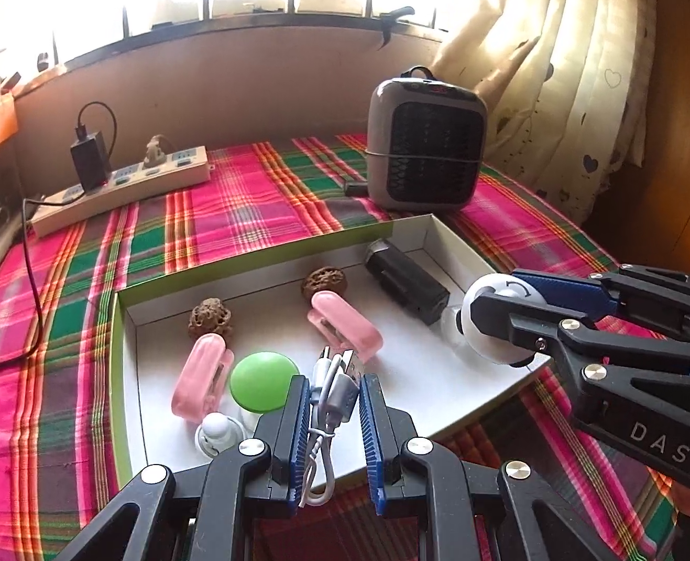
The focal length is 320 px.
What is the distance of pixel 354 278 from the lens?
238 mm

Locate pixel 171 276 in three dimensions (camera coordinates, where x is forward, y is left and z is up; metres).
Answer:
(0.182, 0.108, 0.004)

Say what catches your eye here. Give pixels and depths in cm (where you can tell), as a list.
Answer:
- white panda-faced round toy [481,346]: 13.5 cm
- grey fan heater [425,145]: 27.0 cm
- power strip [123,190]: 30.6 cm
- green mushroom-shaped toy [262,384]: 13.7 cm
- coiled white USB cable [336,391]

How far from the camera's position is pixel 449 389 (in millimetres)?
175

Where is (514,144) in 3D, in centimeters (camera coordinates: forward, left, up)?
(64.1, -40.0, 32.5)

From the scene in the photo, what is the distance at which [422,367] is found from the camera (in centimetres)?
18.6

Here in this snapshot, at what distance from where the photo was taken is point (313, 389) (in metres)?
0.11

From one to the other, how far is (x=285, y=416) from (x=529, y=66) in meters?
0.71

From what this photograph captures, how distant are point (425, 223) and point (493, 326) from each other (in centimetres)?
14.3

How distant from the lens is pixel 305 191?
0.34m

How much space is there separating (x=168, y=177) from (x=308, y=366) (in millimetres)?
294

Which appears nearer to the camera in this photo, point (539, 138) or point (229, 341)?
point (229, 341)

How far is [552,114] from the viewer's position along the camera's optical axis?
0.56m

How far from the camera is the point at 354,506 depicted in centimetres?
12.5

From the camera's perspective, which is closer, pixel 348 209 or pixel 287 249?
pixel 287 249

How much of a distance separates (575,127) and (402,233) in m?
0.71

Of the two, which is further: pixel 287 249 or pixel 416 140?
pixel 416 140

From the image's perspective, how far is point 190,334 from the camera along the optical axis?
0.17 meters
